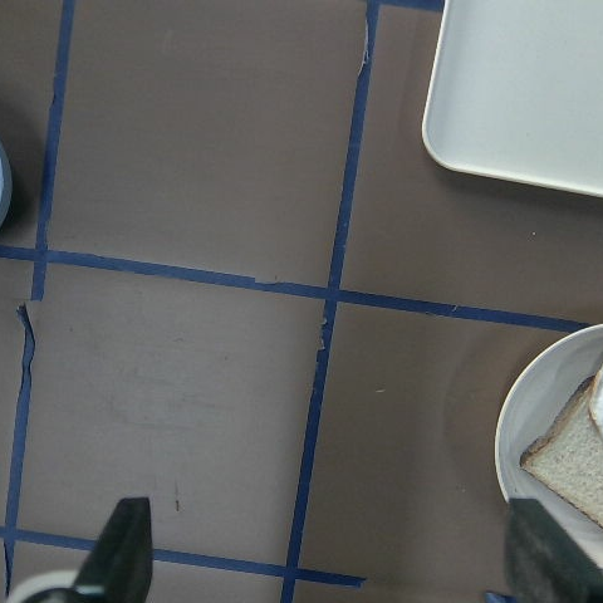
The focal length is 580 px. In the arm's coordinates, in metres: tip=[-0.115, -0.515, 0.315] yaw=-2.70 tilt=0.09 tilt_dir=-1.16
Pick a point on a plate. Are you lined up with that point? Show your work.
Plate: pixel (549, 380)
Spot straight below the gripper: (296, 364)
Offset right in the picture ~ 0.205 m
Offset up in the picture ~ -0.016 m
Picture right, in the arm's axes = (cos(yaw), sin(yaw)) = (cos(-2.70), sin(-2.70)) = (-0.904, -0.427)
Picture up, in the arm's axes = (-sin(yaw), cos(yaw)) = (0.427, -0.904)
Move = offset right * picture right + offset up * picture up = 0.205 * (-0.904, -0.427) + (-0.016) * (0.427, -0.904) = (-0.192, -0.073) m
New position = tip + move = (-0.115, -0.515) + (-0.192, -0.073) = (-0.307, -0.588) m
Length of the move = sqrt((-0.192)**2 + (-0.073)**2) = 0.205 m
Lined up (within 0.02 m)? 0.205 >= 0.02, so no
